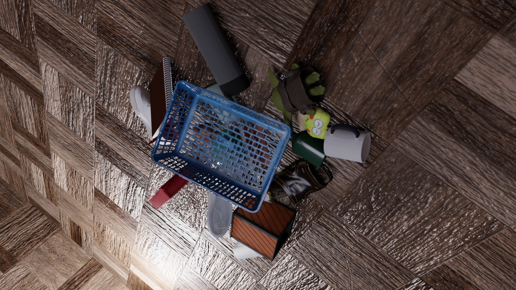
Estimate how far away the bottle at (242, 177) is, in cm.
126.7
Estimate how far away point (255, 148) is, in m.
1.118
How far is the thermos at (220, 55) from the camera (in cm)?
100.4
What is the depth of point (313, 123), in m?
0.964
